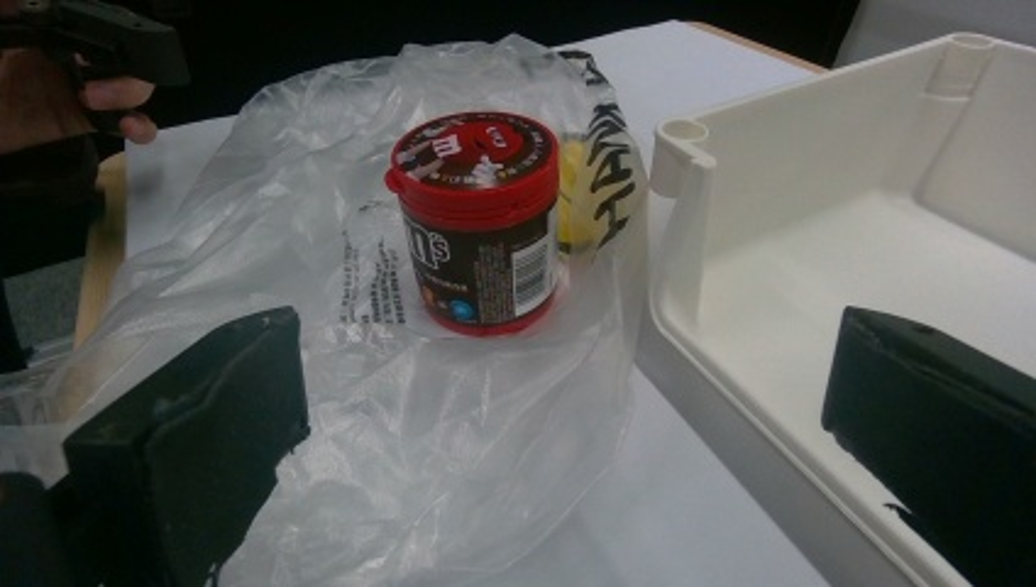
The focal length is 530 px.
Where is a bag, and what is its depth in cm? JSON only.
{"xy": [367, 404], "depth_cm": 16.9}
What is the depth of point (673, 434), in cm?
19.4
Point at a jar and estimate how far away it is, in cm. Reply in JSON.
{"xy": [480, 221], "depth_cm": 18.8}
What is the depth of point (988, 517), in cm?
6.3
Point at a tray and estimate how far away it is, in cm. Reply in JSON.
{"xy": [783, 221], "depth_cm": 26.6}
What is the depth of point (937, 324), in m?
0.23
